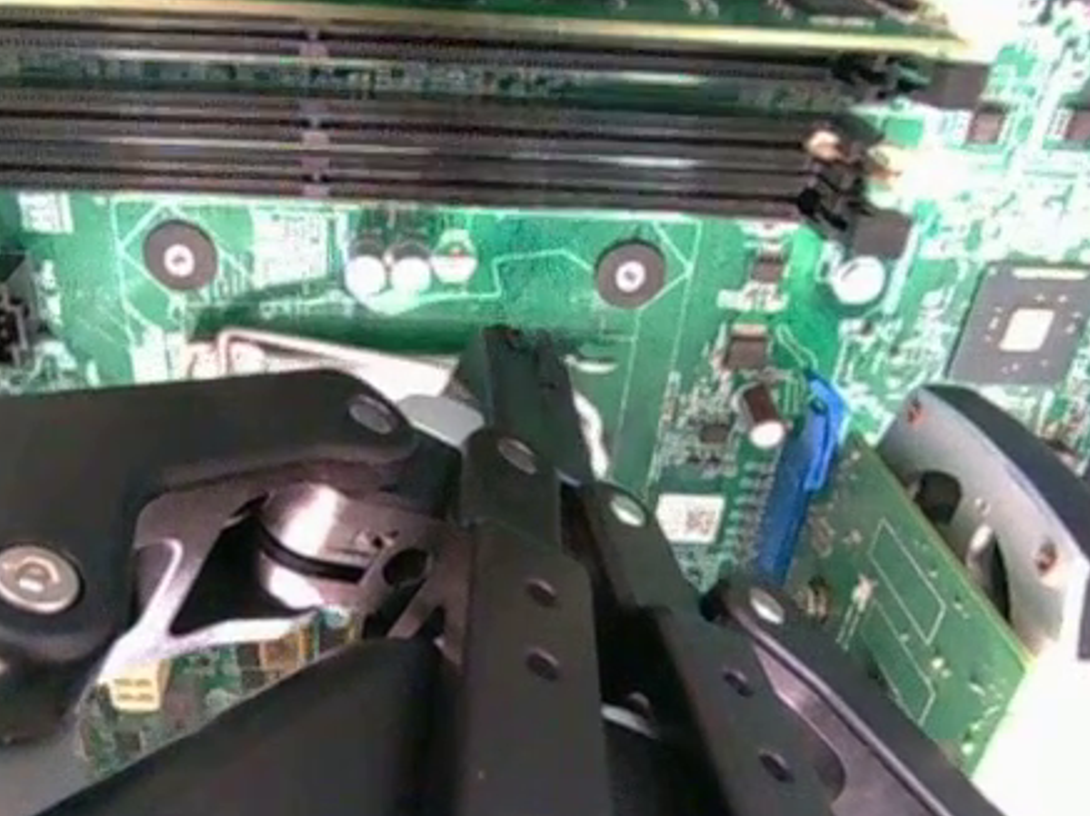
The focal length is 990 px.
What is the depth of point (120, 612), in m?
0.074
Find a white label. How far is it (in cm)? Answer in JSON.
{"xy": [692, 520], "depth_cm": 19.7}
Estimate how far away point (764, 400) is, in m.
0.176
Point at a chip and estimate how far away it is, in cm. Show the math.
Position in the image: (1028, 315)
Edge pixels: (1006, 382), (1049, 265)
Size in pixels = sqrt((1049 - 1006)^2 + (382 - 265)^2) = 125 px
True size: about 2.2 cm
Distance from the camera = focal length * true size / size in pixels = 990 * 2.2 / 125 = 17.4 cm
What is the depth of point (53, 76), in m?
0.146
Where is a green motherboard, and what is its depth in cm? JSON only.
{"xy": [130, 270], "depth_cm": 16.5}
